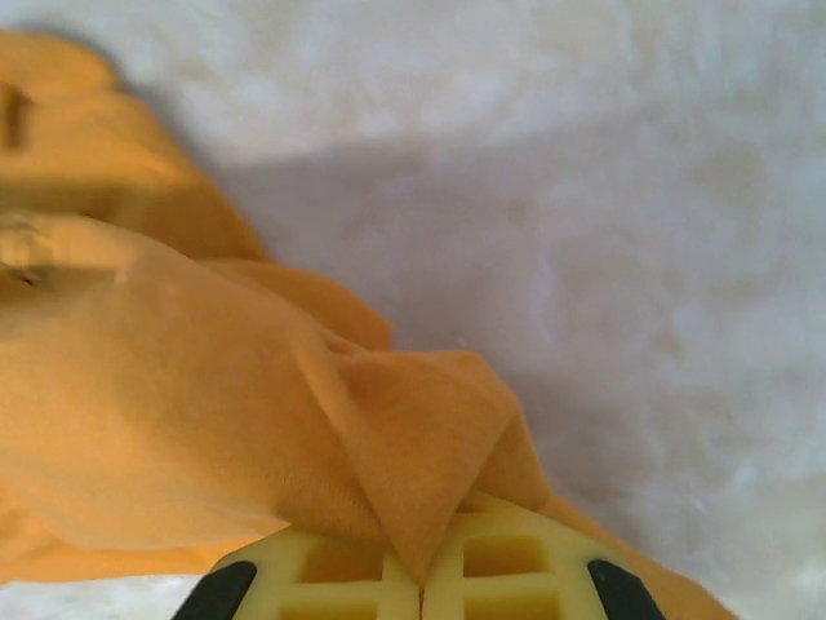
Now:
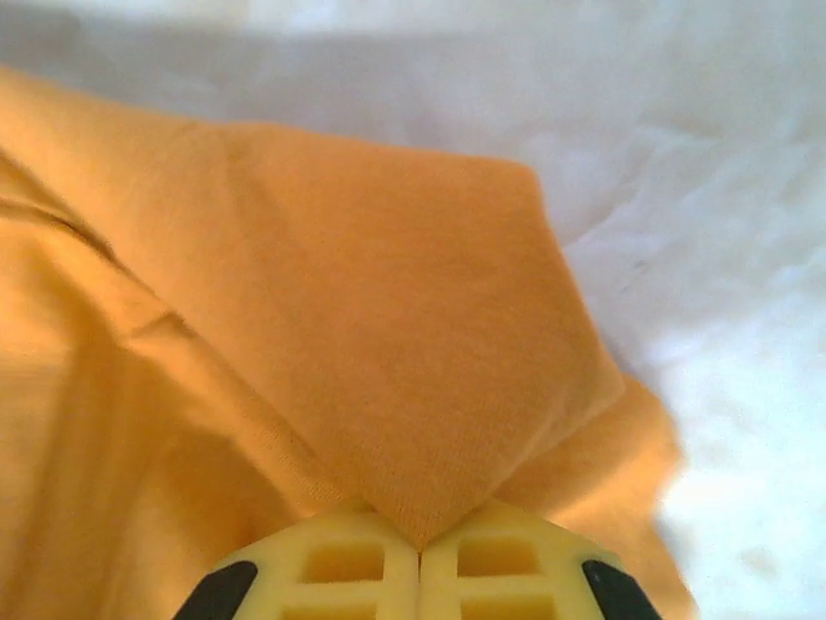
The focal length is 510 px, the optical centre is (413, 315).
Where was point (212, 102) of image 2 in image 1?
[270, 85]
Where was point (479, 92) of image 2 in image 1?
[419, 53]
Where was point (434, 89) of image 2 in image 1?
[392, 56]
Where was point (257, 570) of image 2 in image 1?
on the gripper
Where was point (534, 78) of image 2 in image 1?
[452, 39]
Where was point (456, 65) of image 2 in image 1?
[404, 41]
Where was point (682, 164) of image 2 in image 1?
[555, 71]
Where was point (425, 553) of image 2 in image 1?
on the gripper
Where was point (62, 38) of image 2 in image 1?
[196, 67]
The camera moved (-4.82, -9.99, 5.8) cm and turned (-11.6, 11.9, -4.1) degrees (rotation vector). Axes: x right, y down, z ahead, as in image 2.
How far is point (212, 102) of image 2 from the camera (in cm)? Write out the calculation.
Match in image 1: (270, 85)
Lens distortion: small
Corrected for the turn = (270, 85) rotated by (11.6, -11.9, 4.1) degrees = (143, -100)
Disparity in y = -100 − 102 = -202 px
Pixels from centre = -100 − 315 = -415 px
Depth = (focal length × move down − pixels from centre × move ahead) / disparity = (510 × (-9.99) − (-415) × 5.8) / (-202) = (-5094.9 − (-2407)) / (-202) = -2687.9 / (-202) = 13.3 cm
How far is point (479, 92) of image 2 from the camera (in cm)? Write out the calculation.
Match in image 1: (419, 53)
Lens distortion: small
Corrected for the turn = (419, 53) rotated by (11.6, -11.9, 4.1) degrees = (331, -104)
Disparity in y = -104 − 92 = -196 px
Pixels from centre = -104 − 315 = -419 px
Depth = (focal length × move down − pixels from centre × move ahead) / disparity = (510 × (-9.99) − (-419) × 5.8) / (-196) = (-5094.9 − (-2430.2)) / (-196) = -2664.7 / (-196) = 13.6 cm
